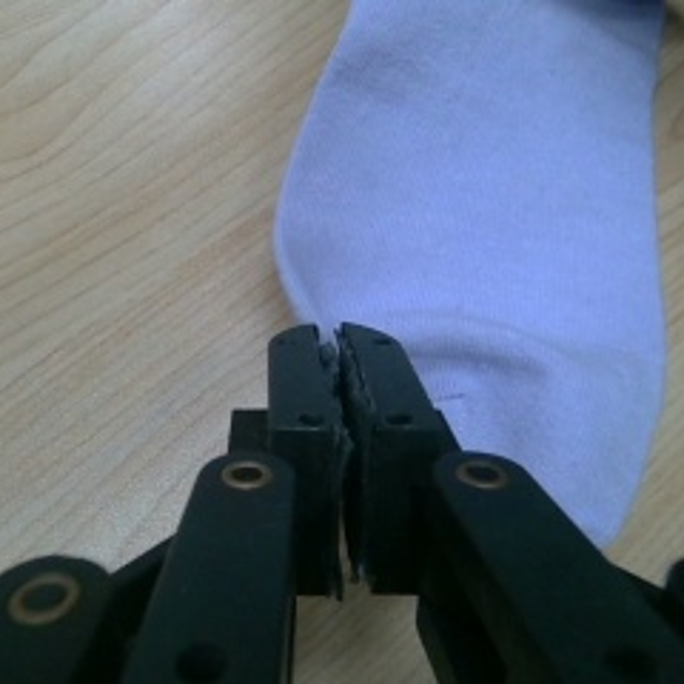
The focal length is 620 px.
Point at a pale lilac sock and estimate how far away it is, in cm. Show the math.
Pixel: (463, 235)
Edges: (280, 272), (656, 272)
Size in pixels = 656 − 280 = 376 px
Actual size ≈ 7.7 cm
Distance from the camera = focal length × actual size / size in pixels = 620 × 7.7 / 376 = 12.7 cm
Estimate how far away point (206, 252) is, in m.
0.132
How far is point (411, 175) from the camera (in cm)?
12.7
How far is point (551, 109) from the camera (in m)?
0.140
